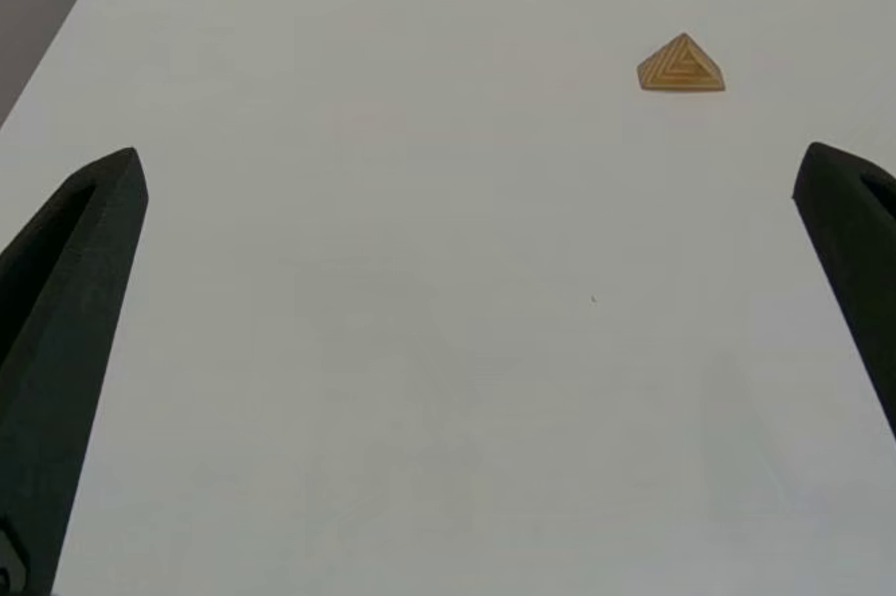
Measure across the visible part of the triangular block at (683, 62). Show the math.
Physical size ≈ 4.0 cm
Opposite edges: (642, 62), (713, 62)
Apparent size = 713 − 642 = 71 px
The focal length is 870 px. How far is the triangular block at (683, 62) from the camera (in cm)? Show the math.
Depth = focal length × physical size ÷ apparent size = 870 × 4.0 ÷ 71 = 49.0 cm
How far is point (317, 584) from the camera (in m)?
0.292
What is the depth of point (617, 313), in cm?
37.6
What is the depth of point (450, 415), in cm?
34.0
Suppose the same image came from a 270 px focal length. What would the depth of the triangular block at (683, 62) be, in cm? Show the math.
Depth = focal length × physical size ÷ apparent size = 270 × 4.0 ÷ 71 = 15.2 cm
